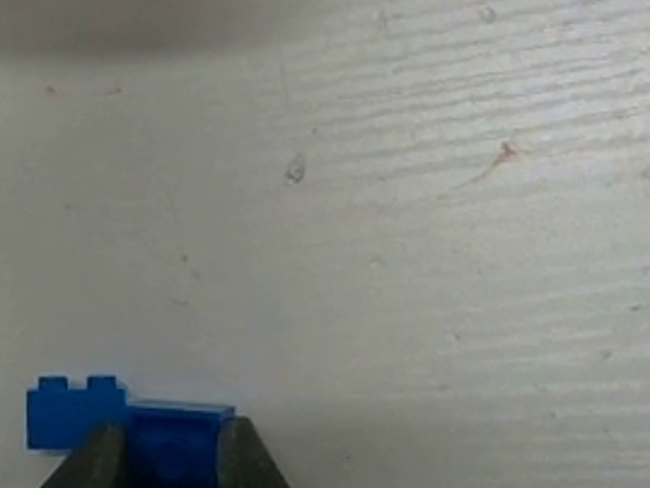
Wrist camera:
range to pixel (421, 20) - 0.156m
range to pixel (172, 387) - 0.155m
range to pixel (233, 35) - 0.158m
